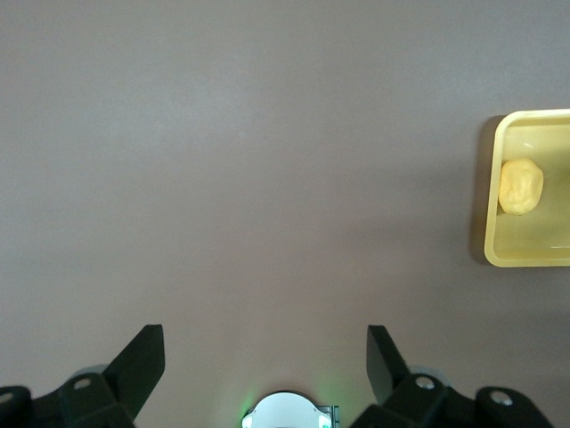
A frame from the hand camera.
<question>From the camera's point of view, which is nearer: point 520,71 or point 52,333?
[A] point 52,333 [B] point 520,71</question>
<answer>B</answer>
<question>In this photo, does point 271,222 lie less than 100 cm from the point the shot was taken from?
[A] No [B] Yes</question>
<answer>B</answer>
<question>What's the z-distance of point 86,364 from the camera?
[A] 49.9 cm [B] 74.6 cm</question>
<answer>B</answer>
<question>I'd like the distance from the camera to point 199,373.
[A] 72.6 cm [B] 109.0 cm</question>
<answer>A</answer>
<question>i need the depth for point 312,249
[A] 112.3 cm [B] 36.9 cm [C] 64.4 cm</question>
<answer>C</answer>
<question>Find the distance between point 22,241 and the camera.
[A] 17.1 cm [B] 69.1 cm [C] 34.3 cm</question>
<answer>B</answer>
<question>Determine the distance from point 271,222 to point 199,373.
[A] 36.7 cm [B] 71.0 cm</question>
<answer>A</answer>
